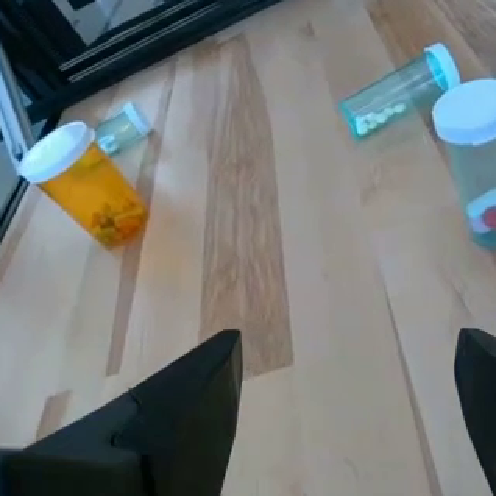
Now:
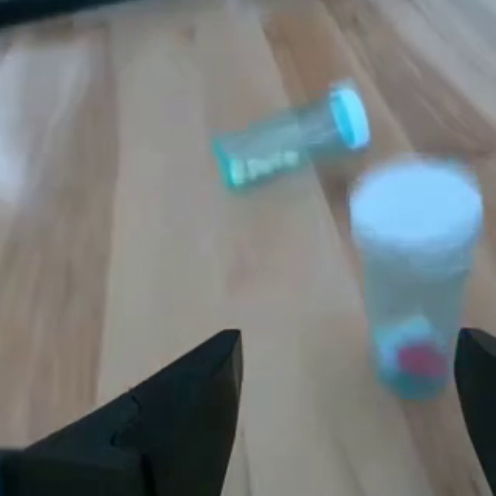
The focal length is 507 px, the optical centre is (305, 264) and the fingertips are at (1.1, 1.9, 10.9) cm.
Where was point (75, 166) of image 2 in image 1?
[242, 142]
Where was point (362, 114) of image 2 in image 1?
[451, 61]
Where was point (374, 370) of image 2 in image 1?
[470, 235]
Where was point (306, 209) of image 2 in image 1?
[416, 143]
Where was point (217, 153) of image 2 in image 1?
[344, 114]
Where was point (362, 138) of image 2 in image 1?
[453, 81]
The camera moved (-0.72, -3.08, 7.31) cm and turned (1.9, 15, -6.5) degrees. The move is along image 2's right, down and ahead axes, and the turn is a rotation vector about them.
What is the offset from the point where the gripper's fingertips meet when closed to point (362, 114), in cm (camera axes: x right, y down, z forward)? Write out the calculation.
In image 1: (451, 61)
Lens distortion: small, but there's too little parallax to triangulate reliably
Depth by eye ≈ 20.7 cm
Right of the camera = (x − centre x) × depth / focal length = (362 − 305) × 20.7 / 507 = 2.3 cm
Down from the camera = (y − centre y) × depth / focal length = (114 − 264) × 20.7 / 507 = -6.1 cm
From the fingertips = (right, down, depth) − fingertips = (2.3, -6.1, 20.7) − (1.1, 1.9, 10.9) = (1.2, -8.0, 9.8) cm
Would the fingertips close on that exact spot? no
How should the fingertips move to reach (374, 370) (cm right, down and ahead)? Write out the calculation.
In image 1: (470, 235)
Lens distortion: small
Without the rotation = (470, 235) rotated by (-1.9, -15, 6.5) degrees = (333, 264)
Disparity in y = 264 − 370 = -106 px
Pixels from centre = 264 − 264 = 0 px
Depth = (focal length × move down − pixels from centre × move ahead) / disparity = (507 × (-3.08) − 0 × 7.31) / (-106) = (-1561.56 − 0) / (-106) = -1561.56 / (-106) = 14.7 cm
Right of the camera = (x − centre x) × depth / focal length = (374 − 305) × 14.7 / 507 = 2.0 cm
Down from the camera = (y − centre y) × depth / focal length = (370 − 264) × 14.7 / 507 = 3.1 cm
From the fingertips = (right, down, depth) − fingertips = (2.0, 3.1, 14.7) − (1.1, 1.9, 10.9) = (0.9, 1.2, 3.8) cm
Would the fingertips close on that exact spot? no
